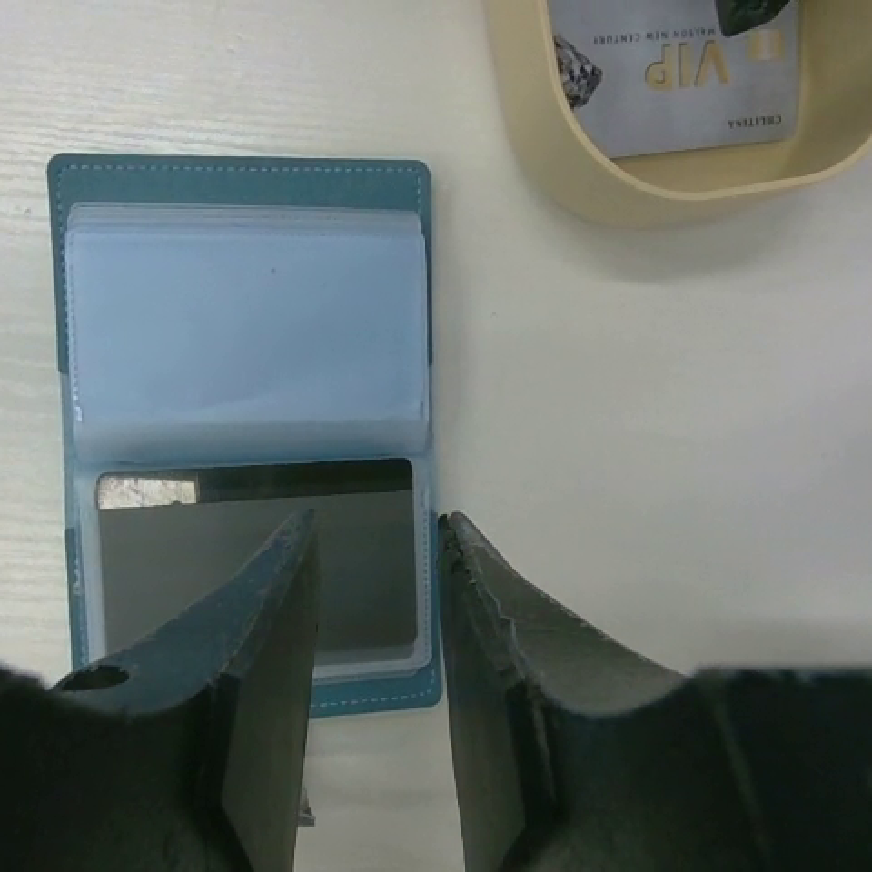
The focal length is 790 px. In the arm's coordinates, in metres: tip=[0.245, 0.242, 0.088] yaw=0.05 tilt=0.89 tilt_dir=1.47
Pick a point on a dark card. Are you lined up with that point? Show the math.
Dark card: at (346, 500)
Spot straight below the gripper: (334, 495)
Gap right in the image: about 0.003 m
Gap up in the image: about -0.002 m
Image right, in the arm's axes = (cos(yaw), sin(yaw)) = (cos(0.05), sin(0.05)) = (0.999, 0.050)
Image up, in the arm's axes = (-sin(yaw), cos(yaw)) = (-0.050, 0.999)
Move = gap right * image right + gap up * image up = 0.003 * (0.999, 0.050) + (-0.002) * (-0.050, 0.999) = (0.003, -0.002) m
Goal = tip + move = (0.245, 0.242) + (0.003, -0.002) = (0.248, 0.240) m
Distance to move = sqrt(0.003^2 + (-0.002)^2) = 0.004 m
Lined up (within 0.02 m)? 0.004 < 0.02, so yes
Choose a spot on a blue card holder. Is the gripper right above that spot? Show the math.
Blue card holder: at (237, 173)
Spot straight below the gripper: (334, 495)
Gap right in the image: about -0.027 m
Gap up in the image: about 0.088 m
Image right, in the arm's axes = (cos(yaw), sin(yaw)) = (cos(0.05), sin(0.05)) = (0.999, 0.050)
Image up, in the arm's axes = (-sin(yaw), cos(yaw)) = (-0.050, 0.999)
Move = gap right * image right + gap up * image up = -0.027 * (0.999, 0.050) + 0.088 * (-0.050, 0.999) = (-0.031, 0.087) m
Goal = tip + move = (0.245, 0.242) + (-0.031, 0.087) = (0.214, 0.329) m
Distance to move = sqrt((-0.031)^2 + 0.087^2) = 0.092 m
Lined up (within 0.02 m)? 0.092 >= 0.02, so no
